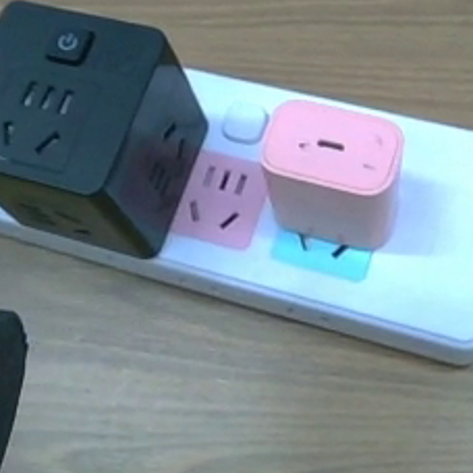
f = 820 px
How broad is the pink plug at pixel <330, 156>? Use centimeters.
4
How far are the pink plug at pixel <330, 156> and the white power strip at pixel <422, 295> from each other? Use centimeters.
6
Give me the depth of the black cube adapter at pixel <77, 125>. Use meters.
0.24
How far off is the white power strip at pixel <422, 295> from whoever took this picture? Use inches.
11
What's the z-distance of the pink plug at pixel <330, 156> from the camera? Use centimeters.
25
